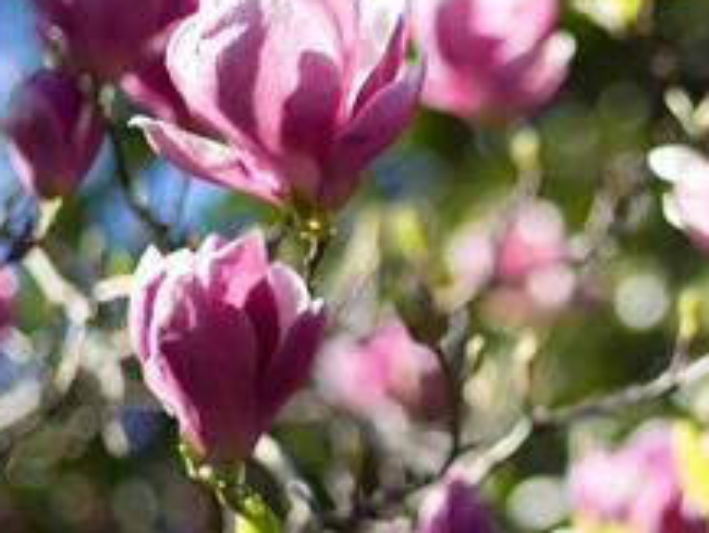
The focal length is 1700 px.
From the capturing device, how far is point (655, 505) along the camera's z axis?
4.31ft

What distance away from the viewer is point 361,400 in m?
1.70

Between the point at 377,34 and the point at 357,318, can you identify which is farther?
the point at 357,318

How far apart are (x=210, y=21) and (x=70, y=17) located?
0.19 m

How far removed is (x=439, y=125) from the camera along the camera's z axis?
7.81 feet

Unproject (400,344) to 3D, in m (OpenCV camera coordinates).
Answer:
(0.04, 0.07, 1.62)

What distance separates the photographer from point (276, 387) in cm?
74

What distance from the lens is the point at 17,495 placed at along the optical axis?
86.3 inches

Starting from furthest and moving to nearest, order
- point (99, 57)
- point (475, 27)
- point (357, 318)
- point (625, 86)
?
1. point (625, 86)
2. point (357, 318)
3. point (475, 27)
4. point (99, 57)

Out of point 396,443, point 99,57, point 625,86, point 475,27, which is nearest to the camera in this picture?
point 99,57

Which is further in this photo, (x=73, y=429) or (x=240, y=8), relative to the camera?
(x=73, y=429)

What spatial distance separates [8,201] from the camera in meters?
1.06

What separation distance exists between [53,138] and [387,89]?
0.27 metres

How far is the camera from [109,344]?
144 cm

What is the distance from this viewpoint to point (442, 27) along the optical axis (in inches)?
49.7

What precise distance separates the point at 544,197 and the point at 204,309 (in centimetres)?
153

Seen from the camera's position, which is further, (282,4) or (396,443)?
(396,443)

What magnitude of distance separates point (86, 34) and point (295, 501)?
0.87ft

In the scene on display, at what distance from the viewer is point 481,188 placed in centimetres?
225

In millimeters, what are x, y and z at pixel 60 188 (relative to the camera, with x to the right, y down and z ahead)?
(-158, -42, 954)

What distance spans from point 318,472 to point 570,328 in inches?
15.0

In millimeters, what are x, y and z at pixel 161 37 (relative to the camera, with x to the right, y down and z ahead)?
(-100, -119, 918)

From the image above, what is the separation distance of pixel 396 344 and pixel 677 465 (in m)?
0.40
